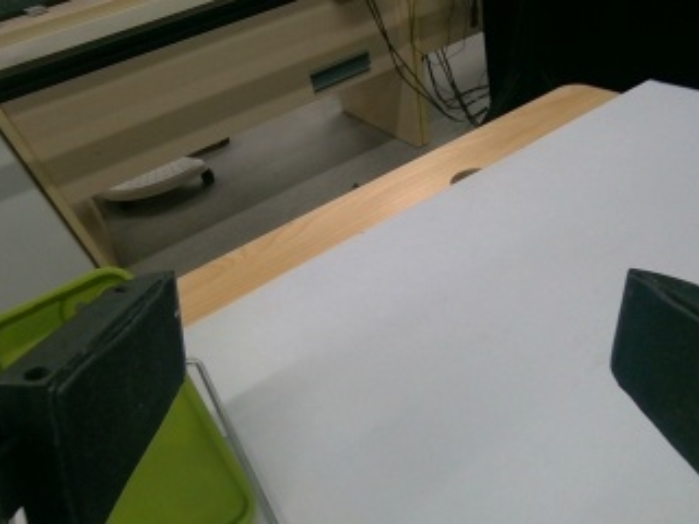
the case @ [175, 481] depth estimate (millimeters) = 241
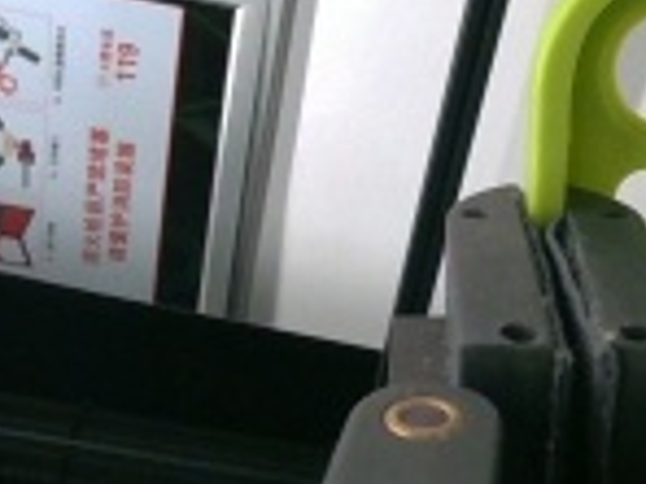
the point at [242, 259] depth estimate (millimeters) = 1453
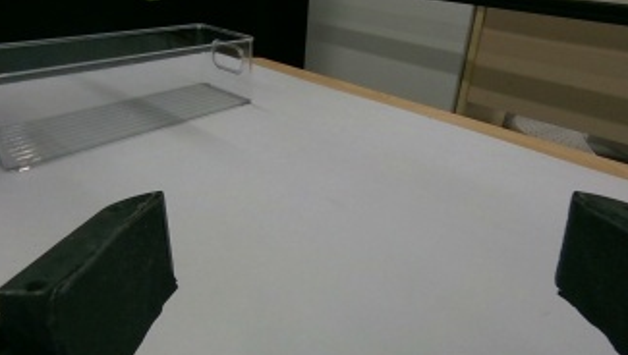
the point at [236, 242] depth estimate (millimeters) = 265
